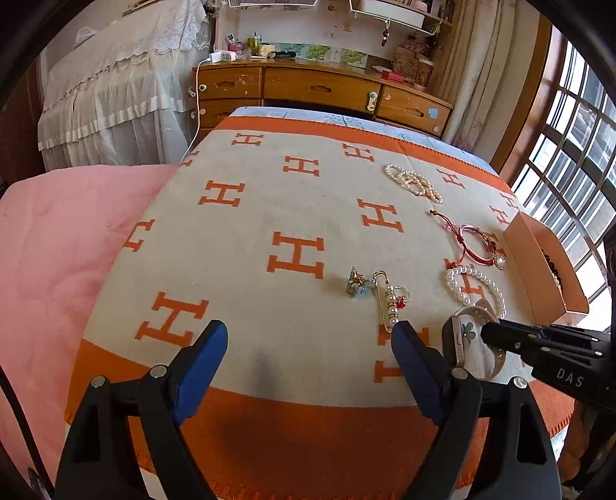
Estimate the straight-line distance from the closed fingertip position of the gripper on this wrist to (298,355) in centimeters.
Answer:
3.4

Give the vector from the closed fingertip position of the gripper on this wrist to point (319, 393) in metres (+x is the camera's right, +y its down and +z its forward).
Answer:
(0.009, 0.049, 0.004)

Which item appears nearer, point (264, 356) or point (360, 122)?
point (264, 356)

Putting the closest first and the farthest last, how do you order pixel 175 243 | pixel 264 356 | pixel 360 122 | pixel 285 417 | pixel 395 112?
pixel 285 417, pixel 264 356, pixel 175 243, pixel 360 122, pixel 395 112

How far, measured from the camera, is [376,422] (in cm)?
12.4

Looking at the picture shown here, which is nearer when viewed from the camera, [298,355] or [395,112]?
[298,355]

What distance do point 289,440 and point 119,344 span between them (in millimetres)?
139

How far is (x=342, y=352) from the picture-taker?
153 millimetres

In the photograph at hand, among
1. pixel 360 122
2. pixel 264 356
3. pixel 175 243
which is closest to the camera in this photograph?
pixel 264 356

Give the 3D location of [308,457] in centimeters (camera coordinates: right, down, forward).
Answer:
(0.1, 11.9, 10.7)

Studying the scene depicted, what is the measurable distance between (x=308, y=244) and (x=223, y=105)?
101.8cm

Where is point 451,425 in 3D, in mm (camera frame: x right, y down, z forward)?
(41, 47, 46)

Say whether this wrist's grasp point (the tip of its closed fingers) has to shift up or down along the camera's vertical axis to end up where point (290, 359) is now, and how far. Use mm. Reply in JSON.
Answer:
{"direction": "down", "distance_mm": 30}

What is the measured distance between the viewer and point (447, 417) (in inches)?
1.99

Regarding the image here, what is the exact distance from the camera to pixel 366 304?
178 millimetres

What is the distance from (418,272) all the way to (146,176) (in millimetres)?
611

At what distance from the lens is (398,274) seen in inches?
7.83

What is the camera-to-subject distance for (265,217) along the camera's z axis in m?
0.224

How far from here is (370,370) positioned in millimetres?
146

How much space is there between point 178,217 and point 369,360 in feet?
0.711

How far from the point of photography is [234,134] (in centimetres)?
33.9

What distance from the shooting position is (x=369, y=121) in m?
0.461

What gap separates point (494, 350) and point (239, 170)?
32.9 cm

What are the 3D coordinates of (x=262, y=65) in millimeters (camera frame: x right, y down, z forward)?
(-181, -813, 719)

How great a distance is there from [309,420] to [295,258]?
0.126m

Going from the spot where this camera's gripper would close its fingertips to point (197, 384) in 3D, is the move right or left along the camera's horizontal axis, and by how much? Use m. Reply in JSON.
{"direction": "left", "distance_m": 0.042}

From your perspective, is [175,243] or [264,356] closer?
[264,356]
